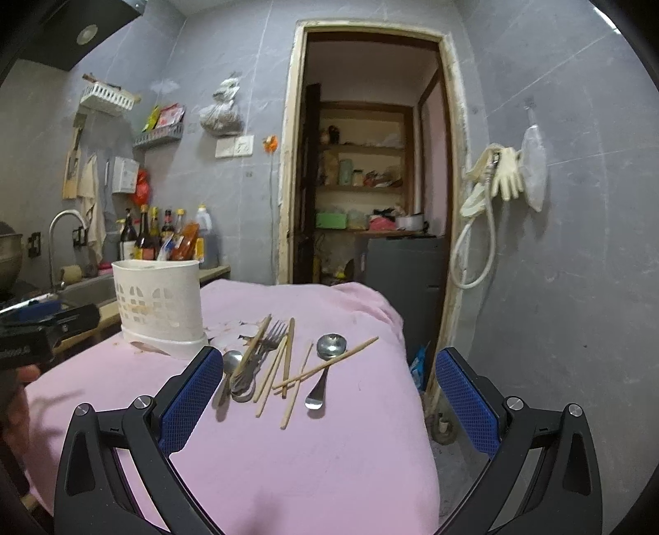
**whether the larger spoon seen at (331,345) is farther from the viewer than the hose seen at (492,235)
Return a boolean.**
false

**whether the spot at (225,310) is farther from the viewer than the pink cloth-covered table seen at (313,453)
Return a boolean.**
true

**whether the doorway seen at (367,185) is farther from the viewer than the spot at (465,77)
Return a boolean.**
true

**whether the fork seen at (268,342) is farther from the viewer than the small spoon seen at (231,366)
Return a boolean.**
true

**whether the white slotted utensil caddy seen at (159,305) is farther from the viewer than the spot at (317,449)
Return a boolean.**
true

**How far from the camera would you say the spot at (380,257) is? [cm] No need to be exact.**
131

